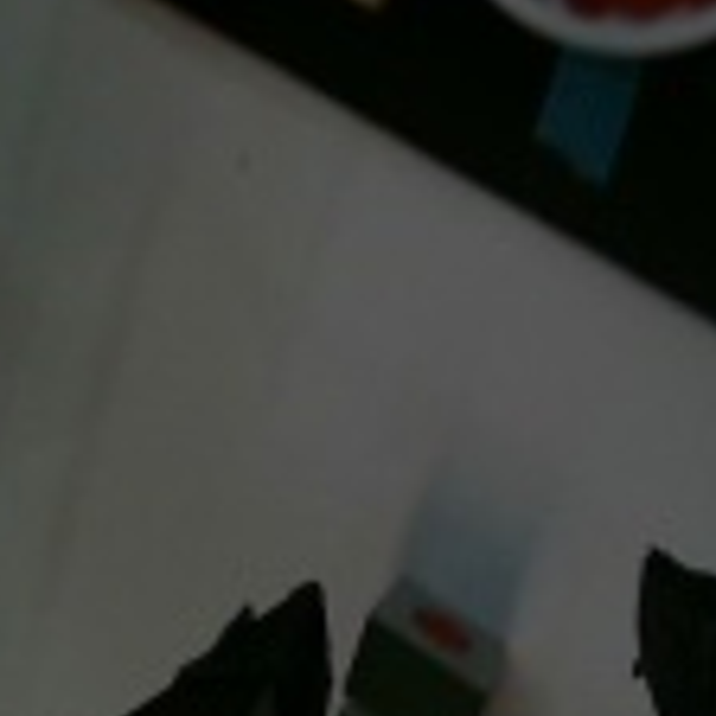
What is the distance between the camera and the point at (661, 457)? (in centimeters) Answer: 28.7 centimeters
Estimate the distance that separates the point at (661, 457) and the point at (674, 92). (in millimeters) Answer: 78 millimeters
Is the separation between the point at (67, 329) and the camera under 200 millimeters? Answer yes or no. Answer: no
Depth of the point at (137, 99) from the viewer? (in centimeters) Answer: 33.9 centimeters
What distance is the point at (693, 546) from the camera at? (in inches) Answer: 11.2 inches
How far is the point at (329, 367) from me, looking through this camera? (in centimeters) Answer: 31.8 centimeters
